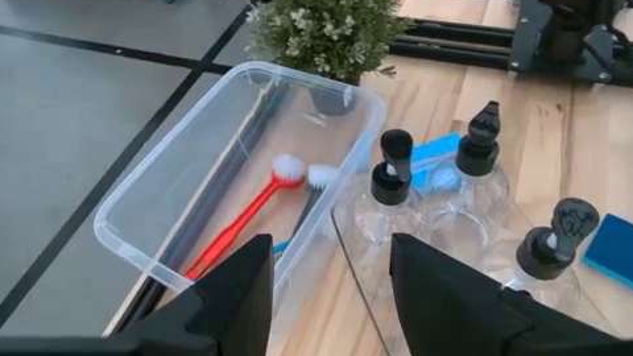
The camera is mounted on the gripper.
<question>Align with the handle @ [211, 249]: left or right?</question>
<answer>Left.</answer>
<question>Give me the side offset to the red brush, measured from the fingertips.</question>
<answer>2 centimetres left.</answer>
